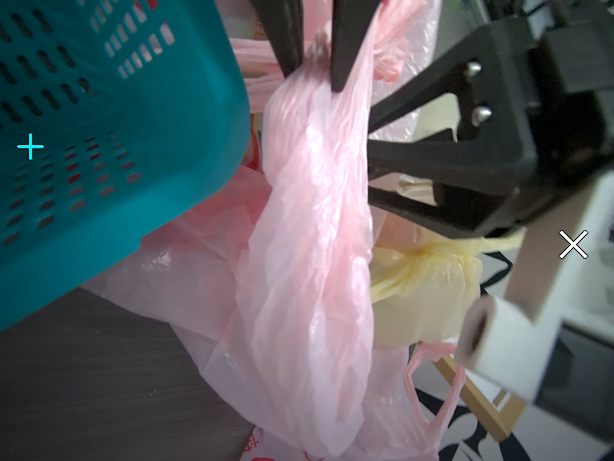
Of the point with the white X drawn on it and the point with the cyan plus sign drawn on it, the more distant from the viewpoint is the point with the cyan plus sign drawn on it.
